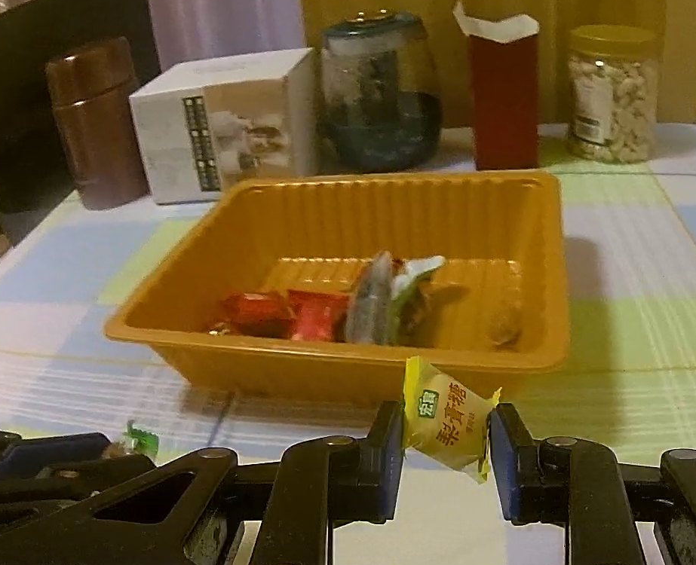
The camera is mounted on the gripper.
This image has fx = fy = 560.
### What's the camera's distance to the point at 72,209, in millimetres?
671 millimetres

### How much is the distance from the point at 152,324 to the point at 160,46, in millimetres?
1446 millimetres

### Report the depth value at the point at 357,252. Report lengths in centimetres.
46.4 centimetres

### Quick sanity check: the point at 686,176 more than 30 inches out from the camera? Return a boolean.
False

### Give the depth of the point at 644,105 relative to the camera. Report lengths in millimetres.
503 millimetres

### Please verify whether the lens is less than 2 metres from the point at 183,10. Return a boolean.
True

